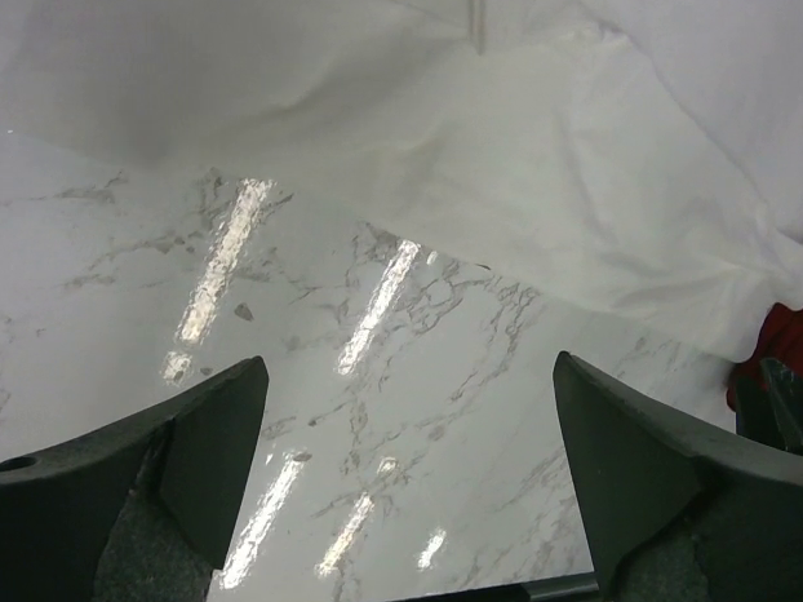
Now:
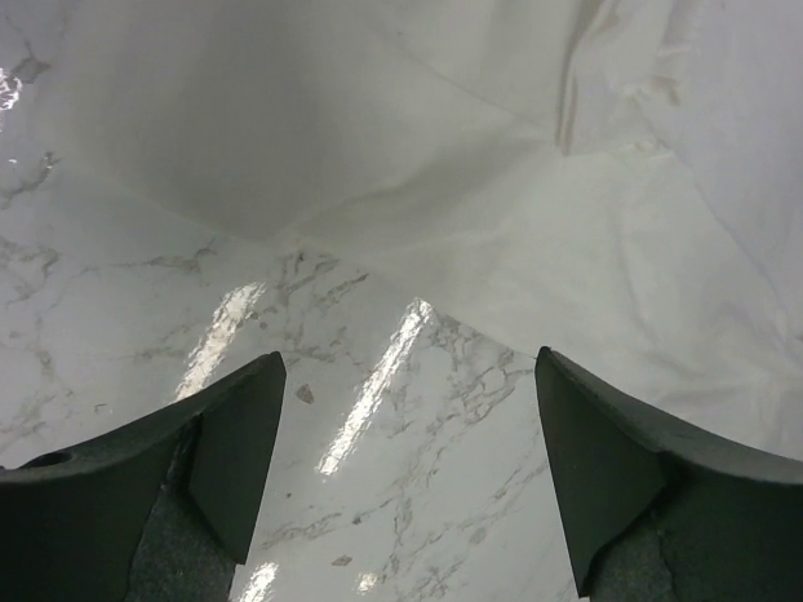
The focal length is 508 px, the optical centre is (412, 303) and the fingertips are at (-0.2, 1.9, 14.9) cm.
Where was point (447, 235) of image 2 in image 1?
[369, 147]
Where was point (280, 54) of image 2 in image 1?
out of view
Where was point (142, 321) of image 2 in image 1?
[66, 251]
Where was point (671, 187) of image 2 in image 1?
[625, 78]
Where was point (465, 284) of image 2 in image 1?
[396, 196]
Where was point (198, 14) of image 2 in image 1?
out of view
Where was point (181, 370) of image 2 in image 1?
[114, 294]
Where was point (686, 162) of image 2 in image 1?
[642, 47]
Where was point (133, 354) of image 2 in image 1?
[64, 282]
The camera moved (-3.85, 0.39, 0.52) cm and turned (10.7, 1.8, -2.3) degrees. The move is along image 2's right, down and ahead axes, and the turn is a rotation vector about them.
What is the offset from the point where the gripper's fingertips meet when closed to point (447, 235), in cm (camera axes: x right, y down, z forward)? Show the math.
Match in image 1: (369, 147)
Lens distortion: small
Corrected for the turn = (369, 147) rotated by (-10.7, -1.8, 2.3) degrees = (359, 244)
Disparity in x = 359 - 447 = -88 px
Pixels from centre = 359 - 412 = -53 px
Depth = (focal length · move right - pixels from centre · move ahead) / disparity = (508 · (-3.85) - (-53) · 0.52) / (-88) = (-1955.8 - (-27.56)) / (-88) = -1928.24 / (-88) = 21.9 cm
Right of the camera = (x - centre x) · depth / focal length = (447 - 412) · 21.9 / 508 = 1.5 cm
Down from the camera = (y - centre y) · depth / focal length = (235 - 303) · 21.9 / 508 = -2.9 cm
From the fingertips = (right, down, depth) - fingertips = (1.5, -2.9, 21.9) - (-0.2, 1.9, 14.9) = (1.7, -4.8, 7.0) cm
Between the fingers? no
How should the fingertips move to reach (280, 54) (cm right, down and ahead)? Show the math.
Match in image 1: out of view, so can't triangulate
Depth ≈ 16.8 cm
Right of the camera = (x - centre x) · depth / focal length = (280 - 412) · 16.8 / 508 = -4.4 cm
Down from the camera = (y - centre y) · depth / focal length = (54 - 303) · 16.8 / 508 = -8.2 cm
From the fingertips = (right, down, depth) - fingertips = (-4.4, -8.2, 16.8) - (-0.2, 1.9, 14.9) = (-4.2, -10.1, 1.9) cm
Between the fingers? no
